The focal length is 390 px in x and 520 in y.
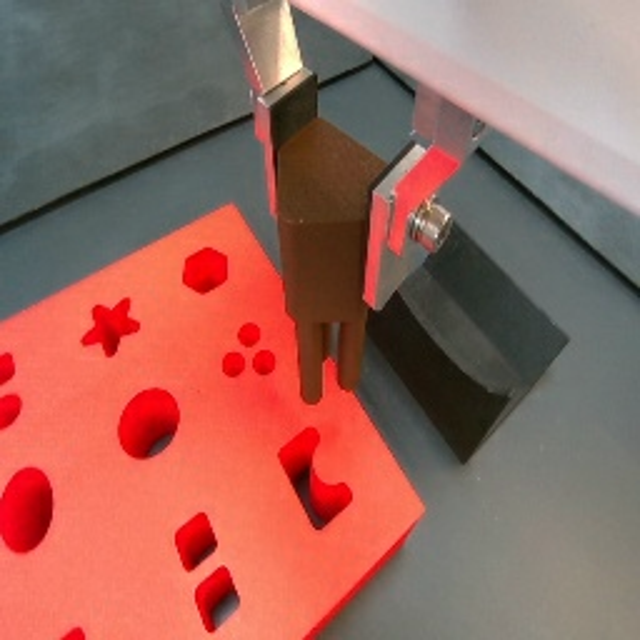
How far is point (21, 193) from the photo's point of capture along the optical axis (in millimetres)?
365

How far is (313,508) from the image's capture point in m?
0.26

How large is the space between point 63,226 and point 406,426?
13.60 inches

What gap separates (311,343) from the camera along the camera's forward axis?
0.17 m

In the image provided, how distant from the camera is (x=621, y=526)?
26.5 centimetres

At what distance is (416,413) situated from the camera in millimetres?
298

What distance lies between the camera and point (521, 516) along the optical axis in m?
0.27

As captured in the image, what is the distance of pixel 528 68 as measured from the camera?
0.207 feet

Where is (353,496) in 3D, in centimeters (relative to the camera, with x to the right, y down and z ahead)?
(2.3, 7.4, 21.8)

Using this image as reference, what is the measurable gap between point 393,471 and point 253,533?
0.271 ft

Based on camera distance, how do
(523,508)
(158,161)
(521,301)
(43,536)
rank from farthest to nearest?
(158,161) → (521,301) → (523,508) → (43,536)

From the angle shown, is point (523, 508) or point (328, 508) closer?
point (328, 508)

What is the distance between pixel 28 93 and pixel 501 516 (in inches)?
19.00

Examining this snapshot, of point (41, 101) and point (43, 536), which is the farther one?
point (41, 101)

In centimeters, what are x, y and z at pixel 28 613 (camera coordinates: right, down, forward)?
(-13.6, 10.6, 18.6)

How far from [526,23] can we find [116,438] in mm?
240

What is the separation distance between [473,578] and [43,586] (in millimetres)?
243

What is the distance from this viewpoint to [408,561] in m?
0.25

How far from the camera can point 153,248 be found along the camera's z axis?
298 millimetres

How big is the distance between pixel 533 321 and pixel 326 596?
224mm

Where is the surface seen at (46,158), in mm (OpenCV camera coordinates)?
(-256, -116, 371)

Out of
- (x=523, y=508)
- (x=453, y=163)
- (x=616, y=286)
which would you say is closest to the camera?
(x=453, y=163)

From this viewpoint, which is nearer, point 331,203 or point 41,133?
point 331,203
